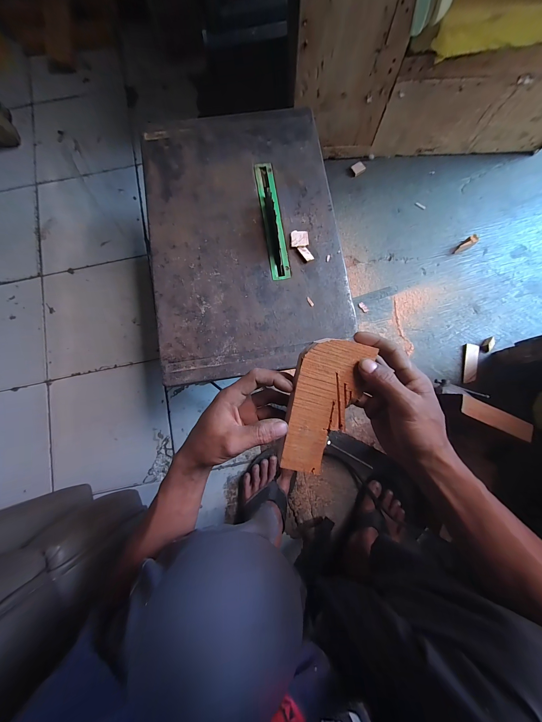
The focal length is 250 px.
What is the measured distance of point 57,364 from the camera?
655mm

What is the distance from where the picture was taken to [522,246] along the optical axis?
0.674 meters

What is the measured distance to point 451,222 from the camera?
0.695 metres

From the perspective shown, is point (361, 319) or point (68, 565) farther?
point (361, 319)

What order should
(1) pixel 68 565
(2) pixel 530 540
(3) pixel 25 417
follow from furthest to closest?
(3) pixel 25 417 → (1) pixel 68 565 → (2) pixel 530 540

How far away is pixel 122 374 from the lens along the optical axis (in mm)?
644

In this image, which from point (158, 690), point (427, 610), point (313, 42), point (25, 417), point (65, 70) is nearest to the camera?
point (158, 690)

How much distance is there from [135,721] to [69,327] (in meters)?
0.758

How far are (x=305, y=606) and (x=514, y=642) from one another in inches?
10.68

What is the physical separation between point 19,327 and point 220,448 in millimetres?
746

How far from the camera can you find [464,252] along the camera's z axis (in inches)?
26.63

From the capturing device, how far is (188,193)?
458mm

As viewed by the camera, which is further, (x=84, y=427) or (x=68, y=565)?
(x=84, y=427)

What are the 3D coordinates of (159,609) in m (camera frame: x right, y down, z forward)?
(-0.083, 0.185, 0.189)

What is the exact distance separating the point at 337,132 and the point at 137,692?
98.6cm

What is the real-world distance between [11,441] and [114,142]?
0.870m

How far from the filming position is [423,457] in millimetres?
254

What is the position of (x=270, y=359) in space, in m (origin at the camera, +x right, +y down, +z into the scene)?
(-0.001, -0.002, 0.417)

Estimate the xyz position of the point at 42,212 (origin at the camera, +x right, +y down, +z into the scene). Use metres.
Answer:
(-0.655, -0.425, 0.726)

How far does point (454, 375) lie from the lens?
0.631 meters

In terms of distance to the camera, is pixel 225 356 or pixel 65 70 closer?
pixel 225 356

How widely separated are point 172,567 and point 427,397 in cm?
27.9

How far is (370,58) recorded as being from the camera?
1.736 ft
